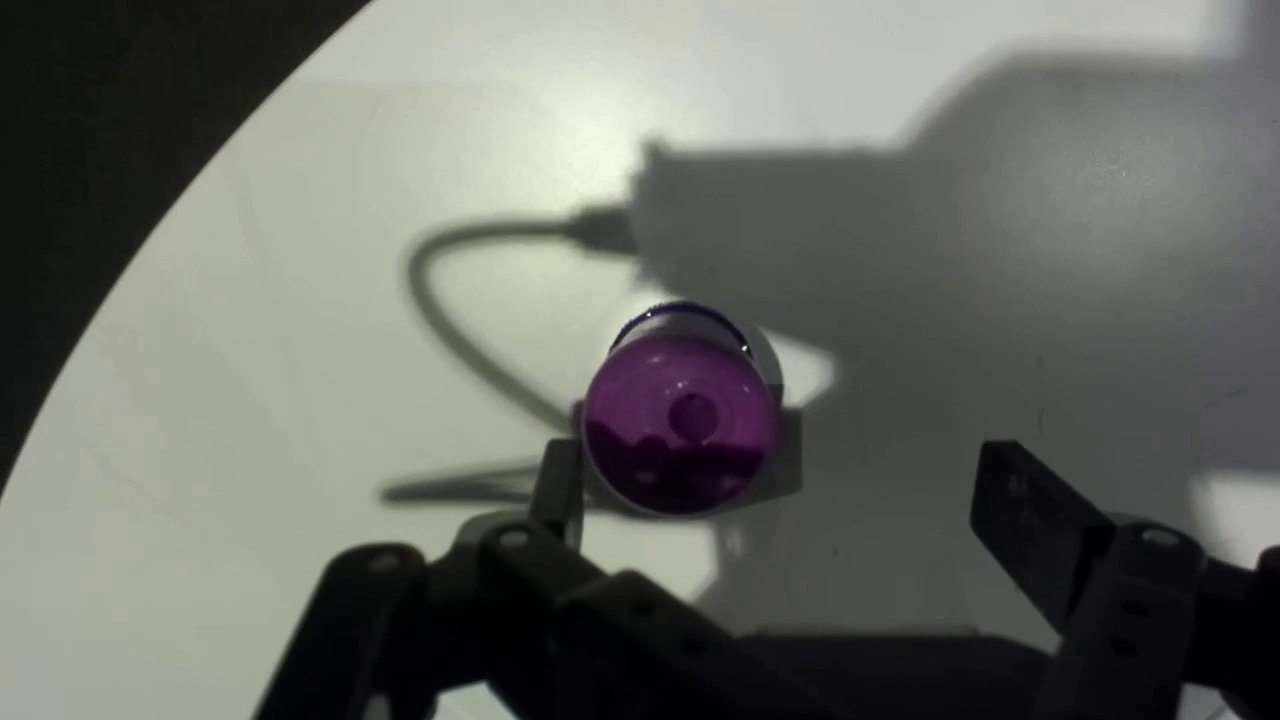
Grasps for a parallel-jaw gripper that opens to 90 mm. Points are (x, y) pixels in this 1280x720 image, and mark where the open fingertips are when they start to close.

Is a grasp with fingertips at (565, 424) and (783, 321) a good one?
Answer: Yes

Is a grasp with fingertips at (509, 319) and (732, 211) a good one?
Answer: No

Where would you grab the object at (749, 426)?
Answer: [[556, 385], [807, 405]]

